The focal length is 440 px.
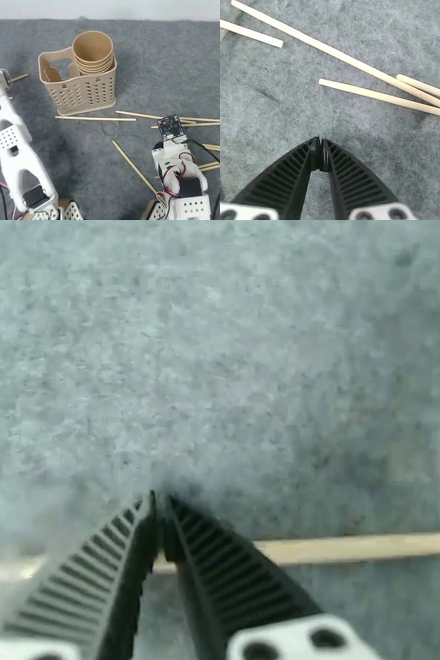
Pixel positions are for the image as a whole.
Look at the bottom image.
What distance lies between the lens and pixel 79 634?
78mm

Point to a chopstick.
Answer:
(359, 547)

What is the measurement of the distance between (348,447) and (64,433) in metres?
0.098

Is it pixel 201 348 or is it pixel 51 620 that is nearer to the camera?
pixel 51 620

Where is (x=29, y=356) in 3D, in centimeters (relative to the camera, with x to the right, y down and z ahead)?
(-6.5, -2.9, 14.7)

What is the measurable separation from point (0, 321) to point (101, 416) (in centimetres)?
4.7

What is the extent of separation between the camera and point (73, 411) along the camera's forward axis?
14.9cm

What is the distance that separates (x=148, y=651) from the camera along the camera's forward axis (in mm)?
148

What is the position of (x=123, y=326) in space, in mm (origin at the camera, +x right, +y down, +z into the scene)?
(-33, -39, 149)

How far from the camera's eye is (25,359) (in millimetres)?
147

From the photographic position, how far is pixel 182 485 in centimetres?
15.3

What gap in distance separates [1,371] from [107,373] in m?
0.036

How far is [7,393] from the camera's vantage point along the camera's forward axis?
0.484ft

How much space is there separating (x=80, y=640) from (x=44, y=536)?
0.266 ft

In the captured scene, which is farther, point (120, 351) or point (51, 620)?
point (120, 351)

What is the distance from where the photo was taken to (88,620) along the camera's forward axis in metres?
0.081

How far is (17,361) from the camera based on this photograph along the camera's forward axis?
14.7 centimetres
